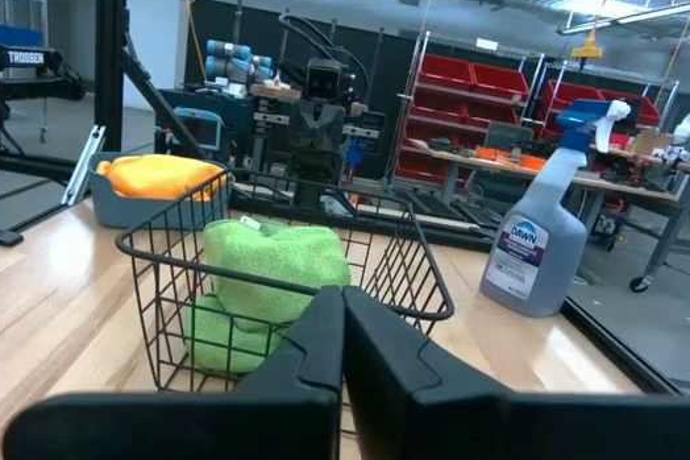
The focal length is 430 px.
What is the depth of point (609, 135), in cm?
48.0
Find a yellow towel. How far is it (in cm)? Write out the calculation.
Location: (156, 175)
Opposite edges: (106, 176), (213, 176)
Size in pixels = 213 - 106 = 107 px
Actual size ≈ 14.6 cm
Distance from the camera = focal length · actual size / size in pixels = 430 · 14.6 / 107 = 58.7 cm
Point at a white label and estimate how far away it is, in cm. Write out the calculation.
Location: (515, 261)
Opposite edges: (504, 289), (531, 221)
Size in pixels = √((531 - 504)² + (289 - 221)²) = 73 px
Actual size ≈ 9.2 cm
Distance from the camera = focal length · actual size / size in pixels = 430 · 9.2 / 73 = 54.2 cm
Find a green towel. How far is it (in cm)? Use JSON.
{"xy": [287, 253], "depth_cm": 35.0}
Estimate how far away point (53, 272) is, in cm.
45.2
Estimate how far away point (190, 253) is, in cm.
55.0
